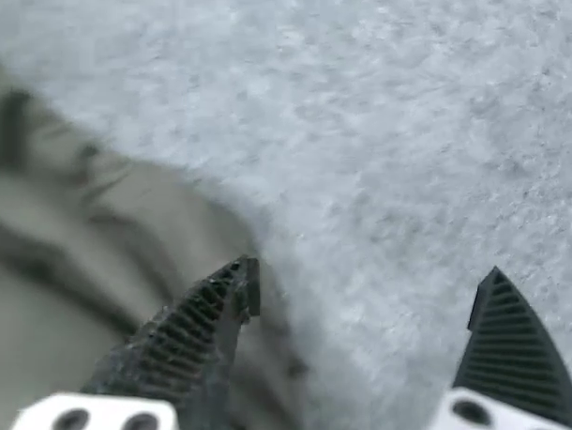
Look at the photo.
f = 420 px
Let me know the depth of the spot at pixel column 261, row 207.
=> 0.183 metres
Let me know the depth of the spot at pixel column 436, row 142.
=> 0.186 metres
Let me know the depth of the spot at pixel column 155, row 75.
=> 0.172 metres
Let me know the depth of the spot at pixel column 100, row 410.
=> 0.073 metres
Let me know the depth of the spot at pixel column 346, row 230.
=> 0.188 metres
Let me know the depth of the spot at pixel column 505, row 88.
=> 0.185 metres
